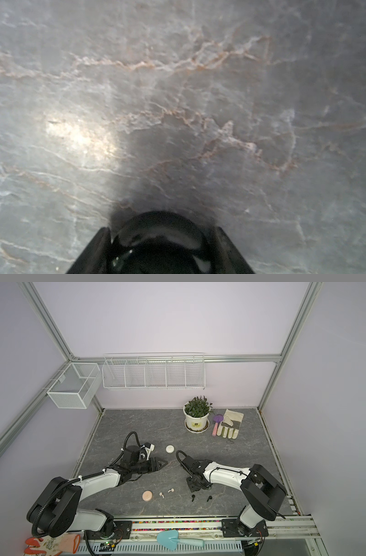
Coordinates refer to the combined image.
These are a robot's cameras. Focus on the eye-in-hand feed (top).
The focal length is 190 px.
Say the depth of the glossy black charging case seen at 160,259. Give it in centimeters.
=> The depth is 7.9 cm.
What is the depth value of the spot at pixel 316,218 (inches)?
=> The camera is 4.0 in from the spot at pixel 316,218.
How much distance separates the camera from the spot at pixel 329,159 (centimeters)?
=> About 9.3 cm.
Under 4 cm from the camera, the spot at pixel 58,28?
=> nope
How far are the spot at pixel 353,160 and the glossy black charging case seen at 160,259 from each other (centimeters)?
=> It's about 9.4 cm.
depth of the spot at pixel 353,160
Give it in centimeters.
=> I'd estimate 9.4 cm.
